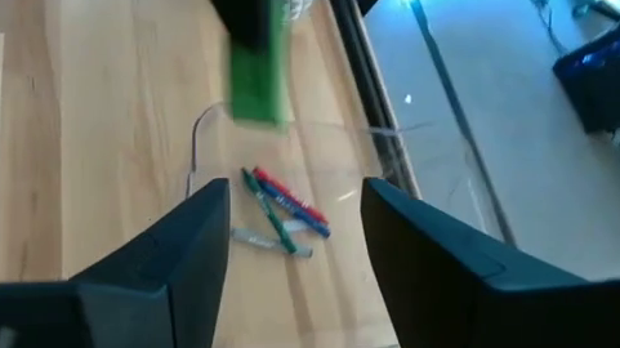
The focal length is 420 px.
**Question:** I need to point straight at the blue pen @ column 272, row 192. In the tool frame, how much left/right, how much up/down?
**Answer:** 0.2 cm left, 14.2 cm down.

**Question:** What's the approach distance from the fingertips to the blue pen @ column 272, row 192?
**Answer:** 25.0 cm forward.

